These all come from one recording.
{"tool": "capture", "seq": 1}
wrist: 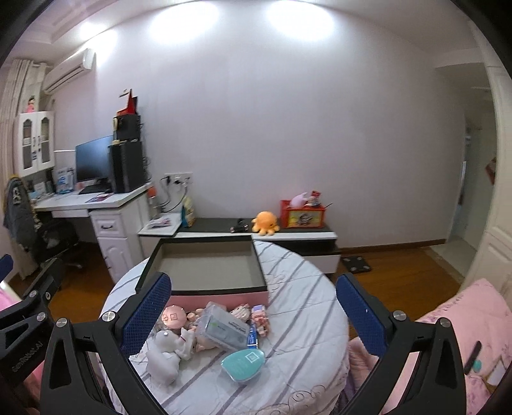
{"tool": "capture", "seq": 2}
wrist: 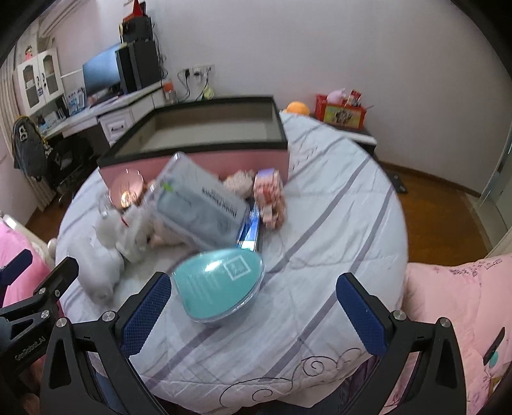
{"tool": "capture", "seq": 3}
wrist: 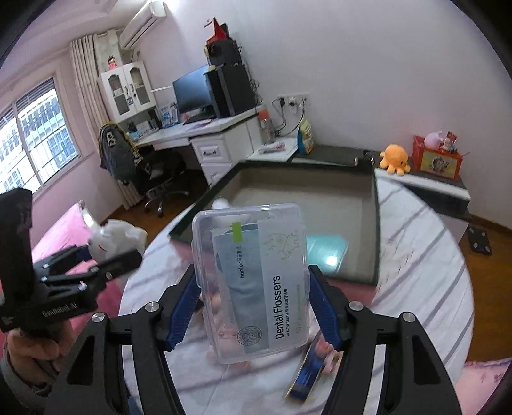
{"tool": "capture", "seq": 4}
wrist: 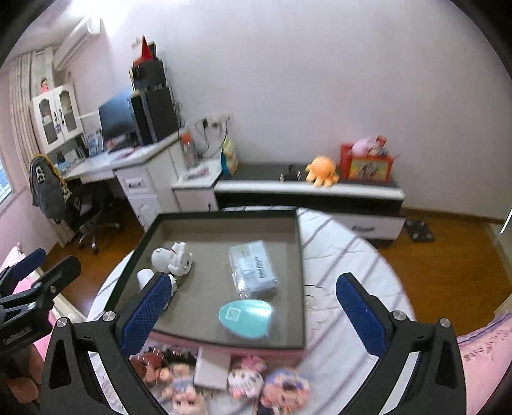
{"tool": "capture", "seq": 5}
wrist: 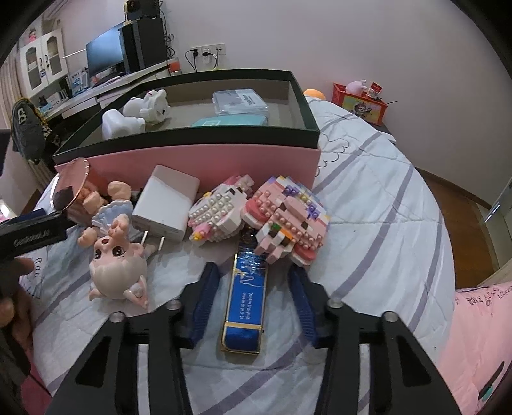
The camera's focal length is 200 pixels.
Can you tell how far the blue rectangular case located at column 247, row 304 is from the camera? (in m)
approx. 0.1 metres

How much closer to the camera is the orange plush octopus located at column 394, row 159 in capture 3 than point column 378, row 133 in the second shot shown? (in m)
0.5 metres

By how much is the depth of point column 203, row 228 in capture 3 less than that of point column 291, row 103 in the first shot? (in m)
1.3 metres

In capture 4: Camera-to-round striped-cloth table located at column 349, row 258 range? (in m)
approx. 0.3 metres

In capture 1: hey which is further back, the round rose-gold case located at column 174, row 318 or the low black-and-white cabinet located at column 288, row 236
the low black-and-white cabinet

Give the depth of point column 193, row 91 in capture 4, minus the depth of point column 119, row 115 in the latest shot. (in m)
1.0 metres

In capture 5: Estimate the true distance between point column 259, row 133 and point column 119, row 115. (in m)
approx. 0.2 metres

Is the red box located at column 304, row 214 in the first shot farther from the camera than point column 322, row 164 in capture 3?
yes

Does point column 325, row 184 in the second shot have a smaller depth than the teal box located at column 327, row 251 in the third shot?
no

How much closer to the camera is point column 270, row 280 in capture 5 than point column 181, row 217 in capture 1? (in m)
1.4 metres

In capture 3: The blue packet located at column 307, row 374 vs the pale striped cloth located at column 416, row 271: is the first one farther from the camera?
no

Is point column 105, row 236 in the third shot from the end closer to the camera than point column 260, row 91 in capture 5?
yes

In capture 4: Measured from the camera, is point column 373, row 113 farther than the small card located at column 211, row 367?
yes

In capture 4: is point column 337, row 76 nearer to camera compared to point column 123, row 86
yes

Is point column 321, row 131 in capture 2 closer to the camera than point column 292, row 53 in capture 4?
yes

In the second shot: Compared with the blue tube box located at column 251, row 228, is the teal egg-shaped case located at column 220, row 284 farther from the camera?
no

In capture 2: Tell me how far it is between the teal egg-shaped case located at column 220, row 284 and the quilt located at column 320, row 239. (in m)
approx. 0.1 metres

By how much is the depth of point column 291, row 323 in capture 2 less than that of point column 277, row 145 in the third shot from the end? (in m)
1.2 metres

